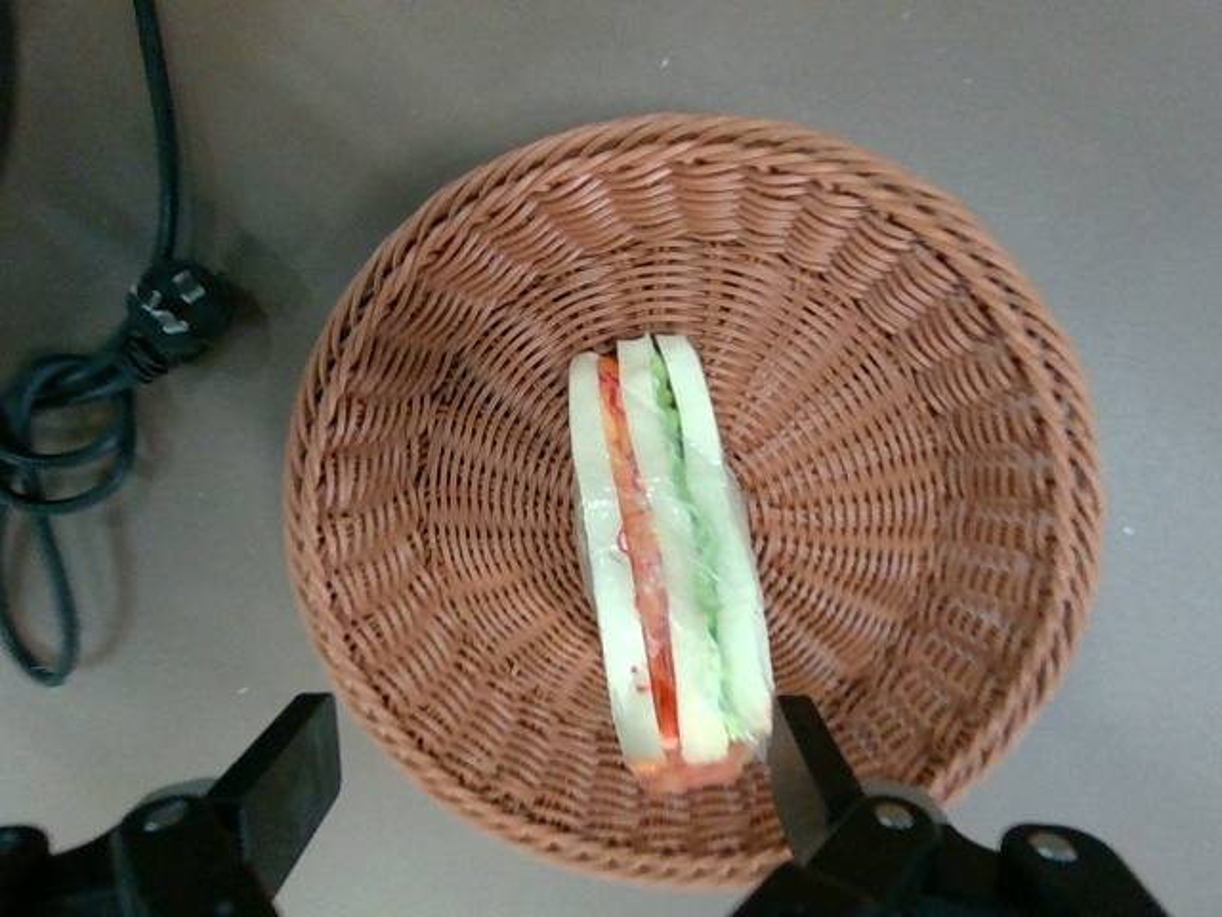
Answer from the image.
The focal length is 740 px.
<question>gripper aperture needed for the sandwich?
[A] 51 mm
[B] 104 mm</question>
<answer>A</answer>
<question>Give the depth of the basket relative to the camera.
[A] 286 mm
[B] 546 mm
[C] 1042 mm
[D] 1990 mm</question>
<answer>A</answer>
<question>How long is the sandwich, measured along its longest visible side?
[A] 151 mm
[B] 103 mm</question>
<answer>A</answer>
